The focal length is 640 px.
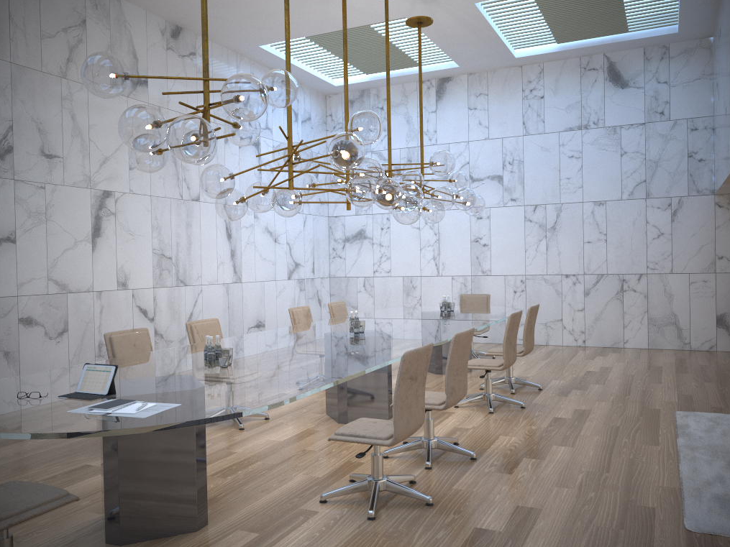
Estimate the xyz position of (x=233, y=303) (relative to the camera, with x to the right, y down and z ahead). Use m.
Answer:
(-2.12, 0.49, 10.25)

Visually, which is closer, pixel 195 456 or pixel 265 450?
pixel 195 456

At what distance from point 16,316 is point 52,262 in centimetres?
74

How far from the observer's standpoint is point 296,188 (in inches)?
210

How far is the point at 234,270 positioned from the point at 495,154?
203 inches

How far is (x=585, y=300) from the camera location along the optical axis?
11.0 metres

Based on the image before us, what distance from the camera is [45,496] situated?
3.00m

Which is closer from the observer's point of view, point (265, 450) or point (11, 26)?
point (265, 450)

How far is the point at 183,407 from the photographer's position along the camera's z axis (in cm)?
312

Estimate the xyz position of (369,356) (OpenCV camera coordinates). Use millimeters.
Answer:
(32, 613, 4690)

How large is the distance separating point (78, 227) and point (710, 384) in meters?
7.74

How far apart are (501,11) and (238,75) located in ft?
21.8

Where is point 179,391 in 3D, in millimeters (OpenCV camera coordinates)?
(-1029, 654, 3538)

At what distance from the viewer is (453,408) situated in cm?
660

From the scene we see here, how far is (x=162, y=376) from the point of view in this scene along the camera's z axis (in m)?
4.04

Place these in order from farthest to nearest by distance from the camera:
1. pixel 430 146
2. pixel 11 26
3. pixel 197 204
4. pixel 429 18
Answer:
pixel 430 146 → pixel 197 204 → pixel 429 18 → pixel 11 26

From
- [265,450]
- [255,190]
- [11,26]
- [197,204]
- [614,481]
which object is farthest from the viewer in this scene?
[197,204]

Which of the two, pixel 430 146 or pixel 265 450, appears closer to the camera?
pixel 265 450

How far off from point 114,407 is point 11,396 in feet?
2.67

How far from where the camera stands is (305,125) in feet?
40.5

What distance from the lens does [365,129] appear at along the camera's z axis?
5.09 metres

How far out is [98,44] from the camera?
7.88 meters

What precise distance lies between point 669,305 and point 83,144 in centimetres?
908
